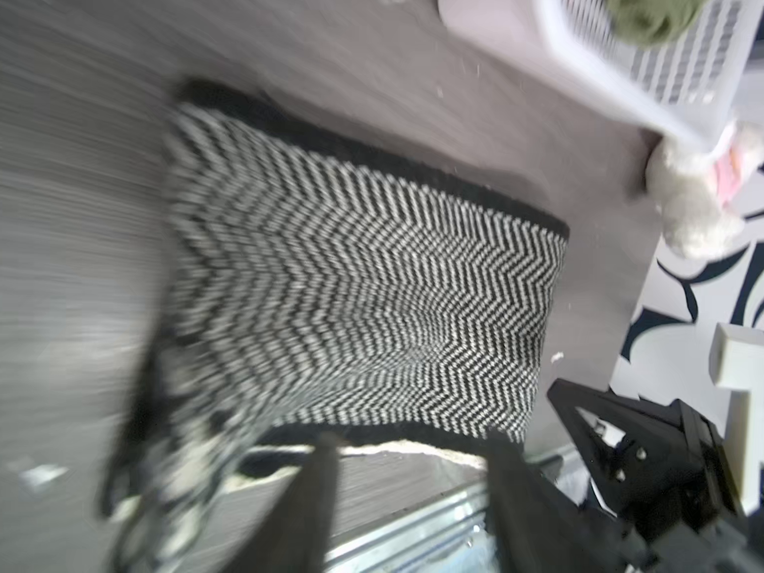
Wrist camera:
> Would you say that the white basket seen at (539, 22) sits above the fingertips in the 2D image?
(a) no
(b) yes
b
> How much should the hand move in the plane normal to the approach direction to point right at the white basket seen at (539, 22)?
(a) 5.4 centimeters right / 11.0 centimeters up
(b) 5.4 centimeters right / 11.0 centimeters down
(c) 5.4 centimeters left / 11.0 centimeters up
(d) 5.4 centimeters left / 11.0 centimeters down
a
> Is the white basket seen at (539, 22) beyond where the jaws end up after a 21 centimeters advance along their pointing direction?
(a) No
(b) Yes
a
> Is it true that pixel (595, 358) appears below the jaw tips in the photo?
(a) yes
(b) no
b
